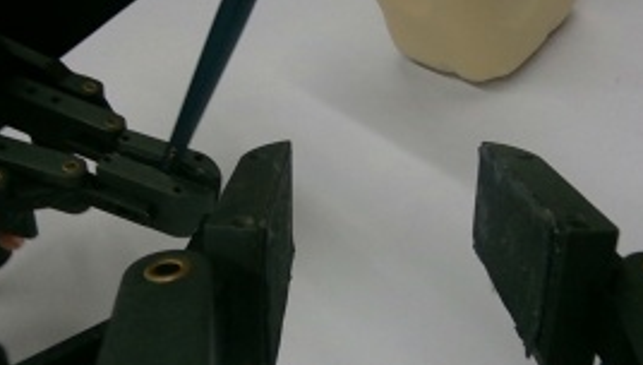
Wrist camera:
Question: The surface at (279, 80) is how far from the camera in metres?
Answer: 0.346 meters

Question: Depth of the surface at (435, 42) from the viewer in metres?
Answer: 0.257 meters

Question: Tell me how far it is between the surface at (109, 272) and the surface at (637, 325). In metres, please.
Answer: 0.284 meters

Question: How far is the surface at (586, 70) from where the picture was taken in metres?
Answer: 0.244 meters

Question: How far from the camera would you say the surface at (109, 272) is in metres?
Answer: 0.297 meters

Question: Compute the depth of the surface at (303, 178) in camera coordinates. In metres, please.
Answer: 0.280 meters

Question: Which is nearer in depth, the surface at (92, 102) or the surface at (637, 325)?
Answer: the surface at (637, 325)

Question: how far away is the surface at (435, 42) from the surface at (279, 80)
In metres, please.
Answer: 0.123 meters

